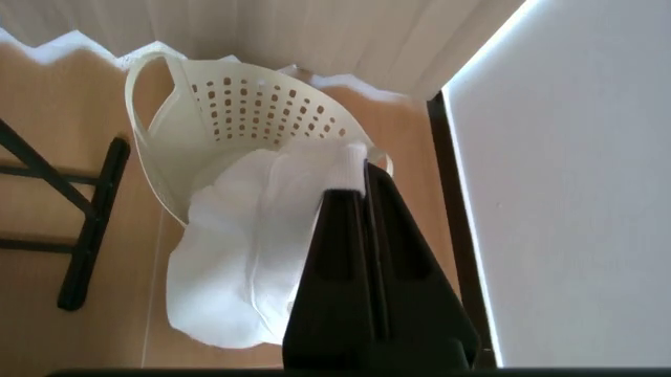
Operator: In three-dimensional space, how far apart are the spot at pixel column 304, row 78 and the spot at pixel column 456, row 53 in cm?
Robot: Somewhere around 46 centimeters.
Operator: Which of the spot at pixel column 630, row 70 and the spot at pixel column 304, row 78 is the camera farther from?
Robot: That's the spot at pixel column 304, row 78.
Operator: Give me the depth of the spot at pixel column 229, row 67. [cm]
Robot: 69 centimeters or so.
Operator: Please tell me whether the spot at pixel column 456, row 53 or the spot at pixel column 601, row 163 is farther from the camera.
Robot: The farther one is the spot at pixel column 456, row 53.
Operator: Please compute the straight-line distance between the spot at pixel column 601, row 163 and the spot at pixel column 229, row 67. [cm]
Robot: Just about 74 centimeters.
